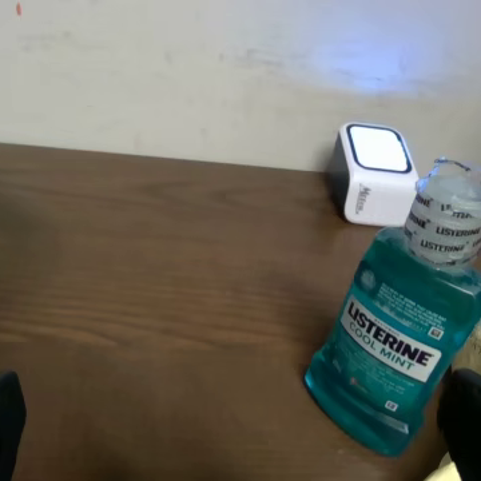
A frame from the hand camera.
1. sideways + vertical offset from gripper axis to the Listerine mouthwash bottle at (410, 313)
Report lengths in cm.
The gripper should go 9.4 centimeters to the right and 6.0 centimeters down.
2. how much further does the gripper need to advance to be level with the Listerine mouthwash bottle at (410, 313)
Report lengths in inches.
4.5 inches or so.
